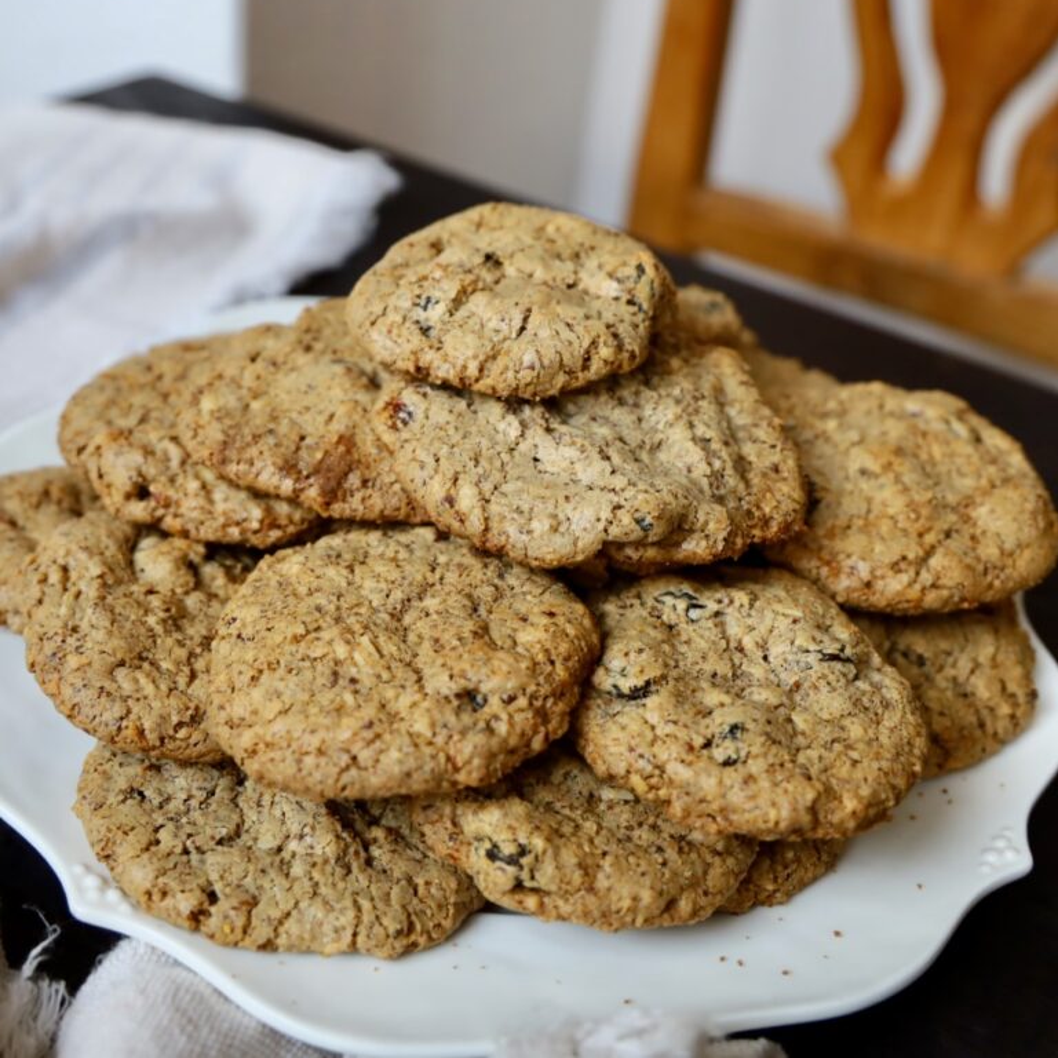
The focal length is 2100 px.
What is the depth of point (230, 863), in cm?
40.0
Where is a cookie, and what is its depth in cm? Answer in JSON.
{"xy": [605, 464], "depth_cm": 41.9}
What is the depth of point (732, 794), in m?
0.394
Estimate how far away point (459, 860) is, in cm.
40.0
